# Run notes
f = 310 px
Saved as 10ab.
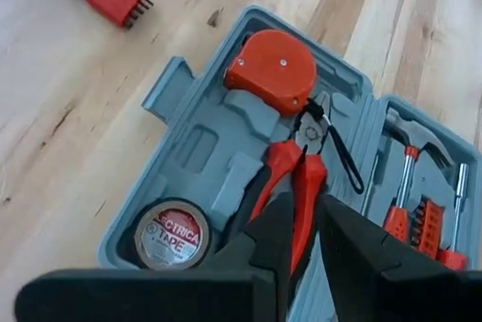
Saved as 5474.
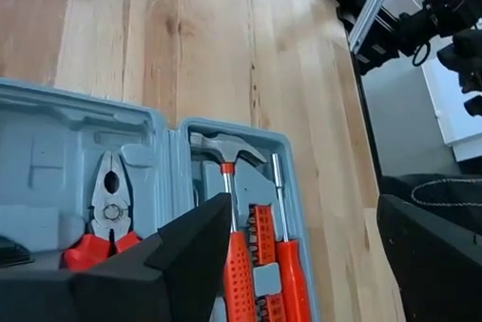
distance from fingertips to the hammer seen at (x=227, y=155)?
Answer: 0.158 m
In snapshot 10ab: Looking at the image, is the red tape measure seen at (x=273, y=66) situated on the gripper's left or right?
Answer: left
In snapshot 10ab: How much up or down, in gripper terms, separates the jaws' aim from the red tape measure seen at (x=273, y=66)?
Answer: up 0.039 m
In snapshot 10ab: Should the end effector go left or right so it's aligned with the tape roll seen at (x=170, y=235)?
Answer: left
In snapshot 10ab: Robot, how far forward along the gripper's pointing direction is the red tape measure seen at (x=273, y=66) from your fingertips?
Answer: 0.134 m
